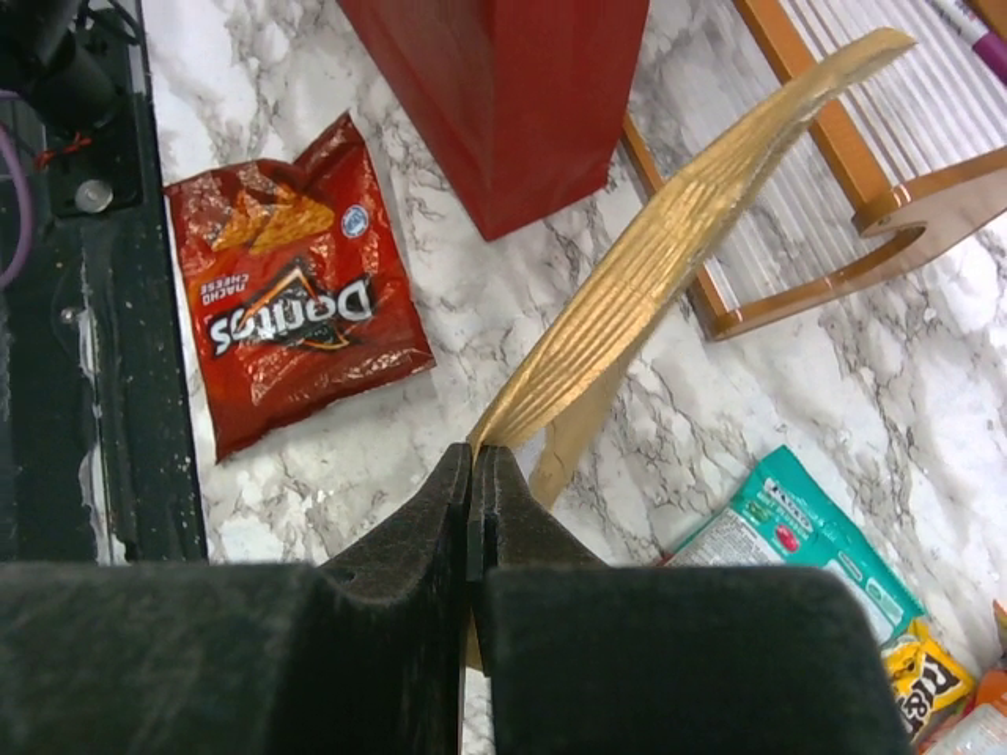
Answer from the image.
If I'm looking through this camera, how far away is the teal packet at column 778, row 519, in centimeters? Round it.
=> 40 centimeters
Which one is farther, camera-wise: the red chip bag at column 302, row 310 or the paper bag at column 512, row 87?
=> the red chip bag
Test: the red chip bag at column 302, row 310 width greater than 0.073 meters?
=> yes
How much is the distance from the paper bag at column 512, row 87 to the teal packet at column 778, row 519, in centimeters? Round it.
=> 31 centimeters
